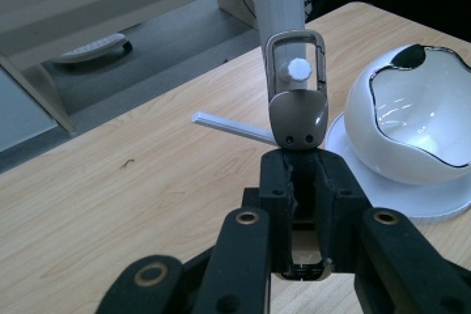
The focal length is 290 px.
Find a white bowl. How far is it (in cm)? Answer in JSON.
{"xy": [421, 114], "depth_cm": 30.9}
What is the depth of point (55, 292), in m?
0.268
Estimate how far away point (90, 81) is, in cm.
157.8
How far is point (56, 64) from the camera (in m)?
1.725
